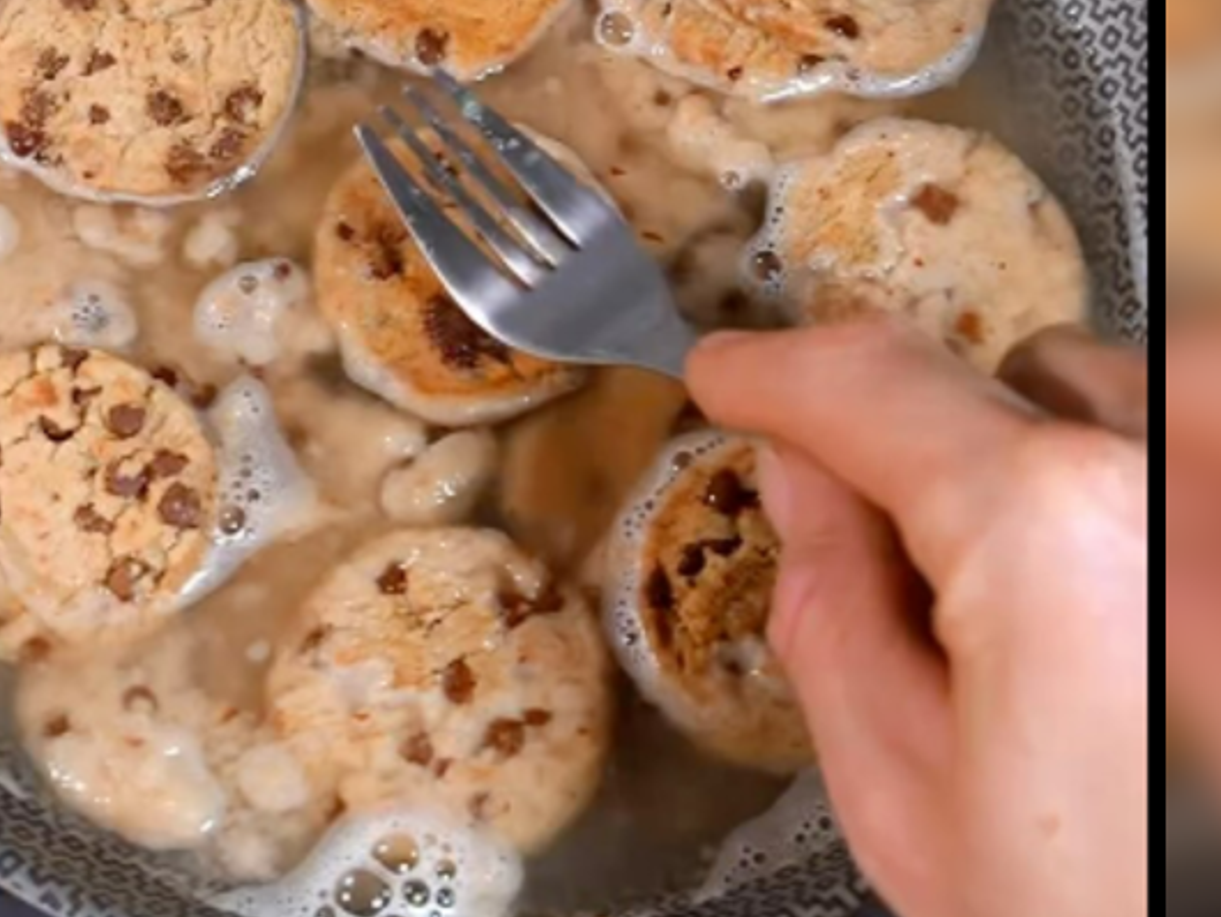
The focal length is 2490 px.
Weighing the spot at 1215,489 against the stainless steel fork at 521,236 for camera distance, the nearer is the spot at 1215,489.
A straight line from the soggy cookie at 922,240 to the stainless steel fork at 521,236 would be 74 millimeters long.
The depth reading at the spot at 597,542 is 457 millimeters.
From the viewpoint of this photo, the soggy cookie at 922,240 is 456 millimeters away.
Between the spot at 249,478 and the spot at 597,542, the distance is 65 millimeters.
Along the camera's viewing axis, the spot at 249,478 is 461 millimeters out.
